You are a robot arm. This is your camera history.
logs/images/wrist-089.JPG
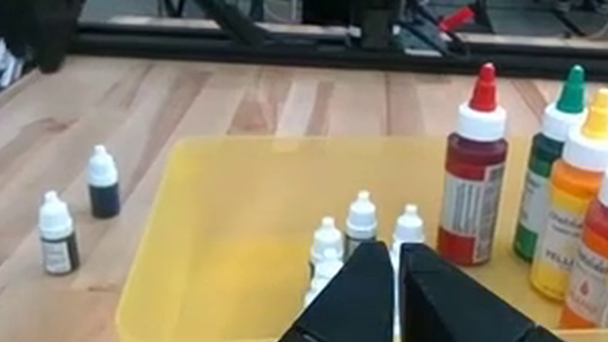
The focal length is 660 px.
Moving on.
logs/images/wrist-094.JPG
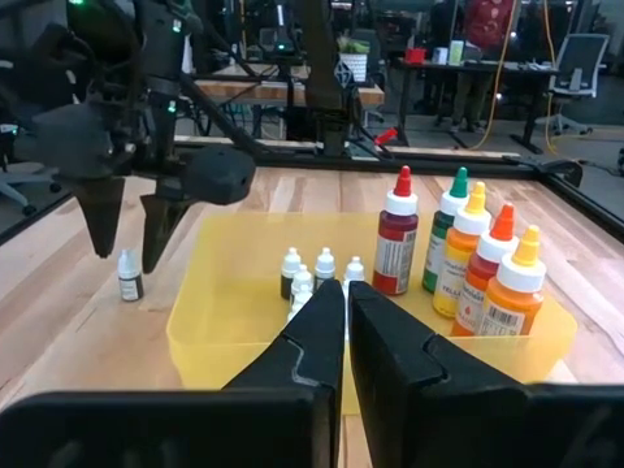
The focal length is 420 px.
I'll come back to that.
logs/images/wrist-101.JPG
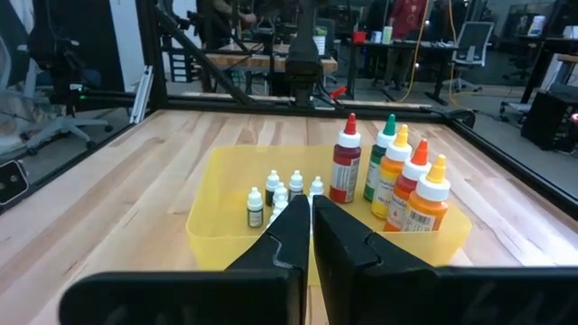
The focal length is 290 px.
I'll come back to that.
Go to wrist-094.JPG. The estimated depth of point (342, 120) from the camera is 28.4 inches.
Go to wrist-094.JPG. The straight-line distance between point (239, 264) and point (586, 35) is 190.4 inches.
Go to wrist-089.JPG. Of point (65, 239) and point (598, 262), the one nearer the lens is point (598, 262).
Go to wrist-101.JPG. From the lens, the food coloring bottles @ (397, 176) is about 13.2 inches away.
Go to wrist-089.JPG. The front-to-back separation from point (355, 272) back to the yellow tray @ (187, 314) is 10.3 inches.
